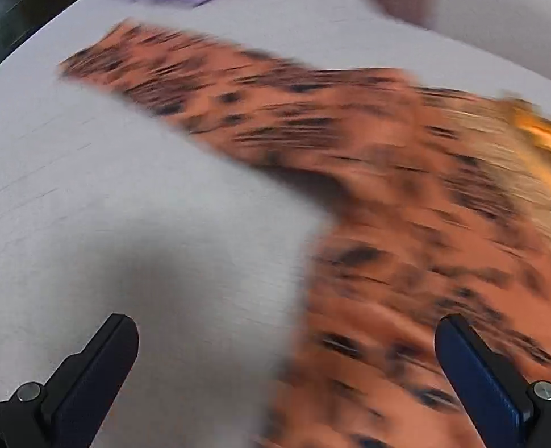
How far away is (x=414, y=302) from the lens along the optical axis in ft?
0.622

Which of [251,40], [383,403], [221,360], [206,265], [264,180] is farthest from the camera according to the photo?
[251,40]

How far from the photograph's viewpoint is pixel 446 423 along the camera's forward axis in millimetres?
154

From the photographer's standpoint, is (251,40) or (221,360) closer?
(221,360)

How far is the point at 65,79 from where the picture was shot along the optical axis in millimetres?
348

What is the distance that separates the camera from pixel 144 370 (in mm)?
180

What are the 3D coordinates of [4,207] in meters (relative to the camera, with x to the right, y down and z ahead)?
(-0.238, -0.012, 0.240)

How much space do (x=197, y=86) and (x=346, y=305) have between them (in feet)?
0.836

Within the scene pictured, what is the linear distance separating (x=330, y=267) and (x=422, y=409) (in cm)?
9.9

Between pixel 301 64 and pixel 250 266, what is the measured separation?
9.82 inches

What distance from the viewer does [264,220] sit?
24.5cm

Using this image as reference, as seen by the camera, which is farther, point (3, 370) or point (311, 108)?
point (311, 108)

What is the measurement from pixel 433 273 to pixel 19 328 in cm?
27.4

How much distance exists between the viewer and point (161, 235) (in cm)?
23.3

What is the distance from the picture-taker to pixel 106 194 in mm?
252

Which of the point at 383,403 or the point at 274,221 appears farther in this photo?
the point at 274,221

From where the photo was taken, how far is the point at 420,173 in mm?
246

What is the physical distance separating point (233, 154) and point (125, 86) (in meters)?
0.167

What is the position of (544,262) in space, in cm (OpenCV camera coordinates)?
(20.3, 3.0, 20.7)

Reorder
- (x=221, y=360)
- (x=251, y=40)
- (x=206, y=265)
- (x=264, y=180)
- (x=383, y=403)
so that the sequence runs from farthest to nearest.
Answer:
1. (x=251, y=40)
2. (x=264, y=180)
3. (x=206, y=265)
4. (x=221, y=360)
5. (x=383, y=403)

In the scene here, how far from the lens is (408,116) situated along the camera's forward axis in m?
0.264

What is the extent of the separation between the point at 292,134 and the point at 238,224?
0.277 ft

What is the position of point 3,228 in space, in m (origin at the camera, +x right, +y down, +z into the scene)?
(-0.227, 0.006, 0.228)
